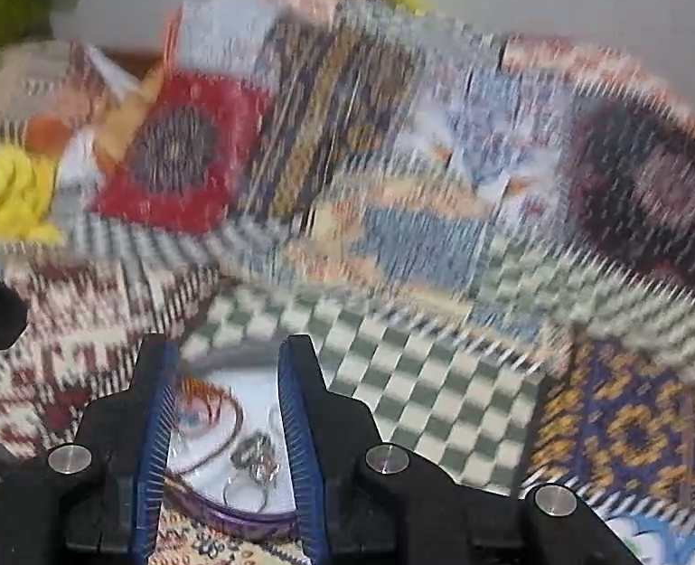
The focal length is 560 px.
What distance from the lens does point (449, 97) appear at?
2.144ft

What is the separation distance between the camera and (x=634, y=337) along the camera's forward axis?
1.536 ft

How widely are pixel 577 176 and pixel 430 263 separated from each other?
270 millimetres

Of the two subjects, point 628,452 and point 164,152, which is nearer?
point 628,452

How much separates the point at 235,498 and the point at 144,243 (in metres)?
0.339

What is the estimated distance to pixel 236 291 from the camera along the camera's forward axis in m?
0.346

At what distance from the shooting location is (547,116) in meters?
0.646

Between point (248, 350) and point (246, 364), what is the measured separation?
0.049 ft

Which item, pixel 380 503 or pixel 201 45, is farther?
pixel 201 45

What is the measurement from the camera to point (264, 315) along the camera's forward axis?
32.8 centimetres

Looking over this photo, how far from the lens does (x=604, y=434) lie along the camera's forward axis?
11.93 inches

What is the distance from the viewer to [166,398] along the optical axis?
96 millimetres

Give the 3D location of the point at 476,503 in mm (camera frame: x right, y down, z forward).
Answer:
(21, 33, 79)

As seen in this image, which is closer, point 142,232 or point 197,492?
point 197,492

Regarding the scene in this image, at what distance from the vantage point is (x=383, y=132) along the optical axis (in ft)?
1.866

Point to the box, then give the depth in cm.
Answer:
(236,513), 22.8 cm

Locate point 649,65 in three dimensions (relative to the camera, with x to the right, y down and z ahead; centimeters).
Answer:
(81.4, -51.2, 121.7)
